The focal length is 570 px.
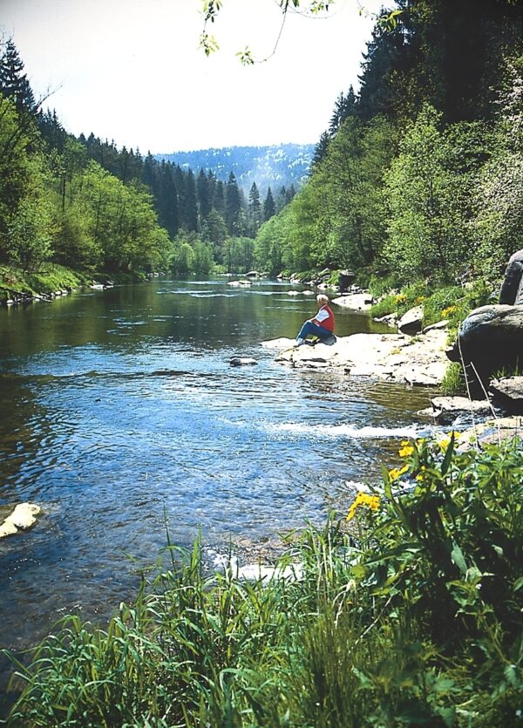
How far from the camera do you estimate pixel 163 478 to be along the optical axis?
333 inches

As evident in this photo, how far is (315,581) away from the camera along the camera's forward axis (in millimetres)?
4016

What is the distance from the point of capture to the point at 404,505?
3232mm

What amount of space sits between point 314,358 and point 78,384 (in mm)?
7239

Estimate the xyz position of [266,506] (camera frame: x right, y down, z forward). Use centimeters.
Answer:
(6, 184, 739)

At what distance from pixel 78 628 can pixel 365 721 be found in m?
2.44

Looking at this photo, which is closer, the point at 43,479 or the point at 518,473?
the point at 518,473

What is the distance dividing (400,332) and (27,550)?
1893 centimetres

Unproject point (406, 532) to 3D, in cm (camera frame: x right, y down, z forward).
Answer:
(83, 97, 328)

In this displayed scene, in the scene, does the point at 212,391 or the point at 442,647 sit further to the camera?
the point at 212,391

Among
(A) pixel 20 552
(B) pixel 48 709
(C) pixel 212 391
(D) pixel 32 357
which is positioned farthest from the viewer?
(D) pixel 32 357

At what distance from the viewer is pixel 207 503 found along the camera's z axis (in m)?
7.51

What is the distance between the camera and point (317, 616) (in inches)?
125

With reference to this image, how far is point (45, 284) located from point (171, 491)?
38.4 metres

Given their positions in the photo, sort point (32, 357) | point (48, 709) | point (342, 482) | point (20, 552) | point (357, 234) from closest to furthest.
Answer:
point (48, 709)
point (20, 552)
point (342, 482)
point (32, 357)
point (357, 234)

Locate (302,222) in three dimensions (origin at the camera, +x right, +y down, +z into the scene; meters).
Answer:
(5.05, -17.59, 71.19)

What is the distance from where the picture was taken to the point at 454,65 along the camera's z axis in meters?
39.8

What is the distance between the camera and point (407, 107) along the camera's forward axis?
42.5 metres

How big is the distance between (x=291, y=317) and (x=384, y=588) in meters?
27.2

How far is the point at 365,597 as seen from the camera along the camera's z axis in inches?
131

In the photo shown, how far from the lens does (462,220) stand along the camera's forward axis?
25.1 m

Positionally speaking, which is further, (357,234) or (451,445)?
(357,234)

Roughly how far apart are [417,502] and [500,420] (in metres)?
5.38
